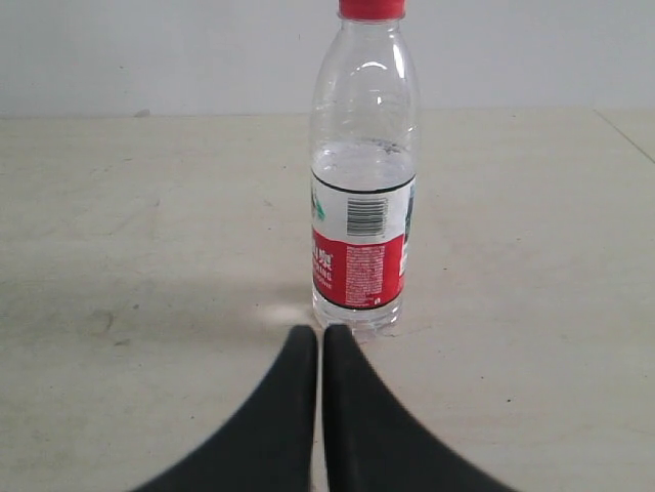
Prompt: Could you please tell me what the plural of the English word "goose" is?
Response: The plural of "goose" is "geese".

Prompt: What's the as-the-crow-flies distance from the red label seen at <356, 269> to the spot at <393, 45> in centimeters?
Response: 13.8

Prompt: distance from camera to the spot at <501, 347> in centimeters?
Response: 34.0

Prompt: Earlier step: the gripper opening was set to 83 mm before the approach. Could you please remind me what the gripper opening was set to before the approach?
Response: It was set to 83 mm.

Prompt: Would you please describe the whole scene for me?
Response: A clear plastic bottle with a red cap and a red and white label stands on a pale, lightly marked surface. Two dark gripper fingers reach in from the bottom edge of the photo, and a plain light-coloured background is visible at the top.

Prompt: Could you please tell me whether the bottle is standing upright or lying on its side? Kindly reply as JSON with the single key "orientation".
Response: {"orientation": "upright"}

Prompt: What distance is the spot at <258, 414> from the camera at in centimeters?
Response: 7.8

Prompt: The red label seen at <356, 269> closer than 70 cm to the lens?
Response: Yes

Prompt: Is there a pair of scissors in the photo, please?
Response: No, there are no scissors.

